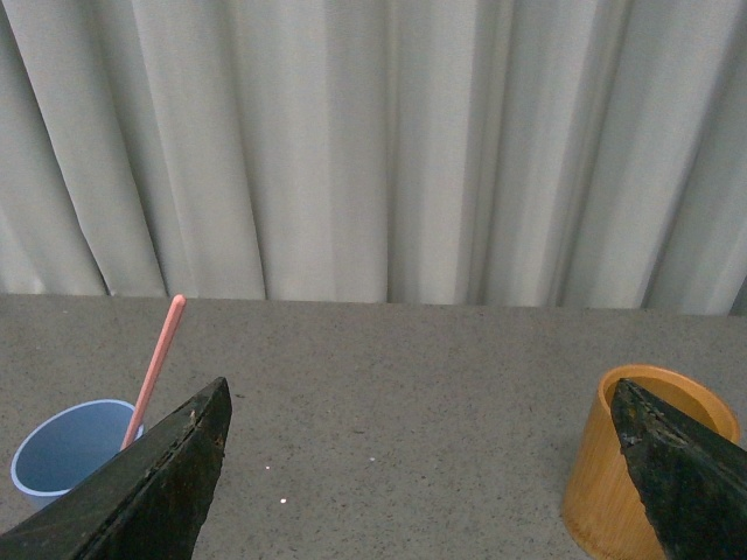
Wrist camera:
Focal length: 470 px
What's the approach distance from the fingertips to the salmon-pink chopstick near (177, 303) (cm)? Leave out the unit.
15.7
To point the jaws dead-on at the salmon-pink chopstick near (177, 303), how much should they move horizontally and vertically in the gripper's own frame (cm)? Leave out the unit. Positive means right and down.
[-12.5, 7.8]
